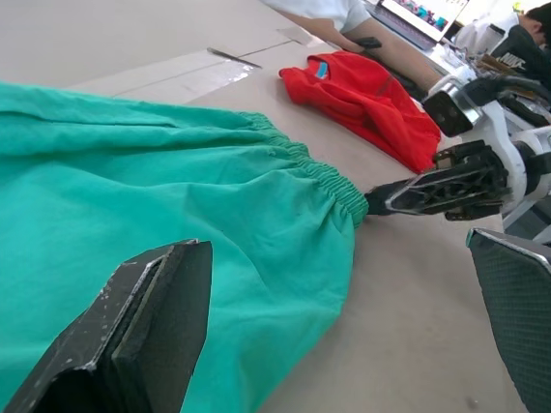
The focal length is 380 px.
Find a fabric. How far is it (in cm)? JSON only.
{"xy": [411, 138], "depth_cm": 49.8}
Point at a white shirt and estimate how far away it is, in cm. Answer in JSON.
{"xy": [346, 13], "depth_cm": 94.9}
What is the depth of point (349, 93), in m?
0.45
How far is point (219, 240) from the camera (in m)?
0.21
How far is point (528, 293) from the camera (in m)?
0.07
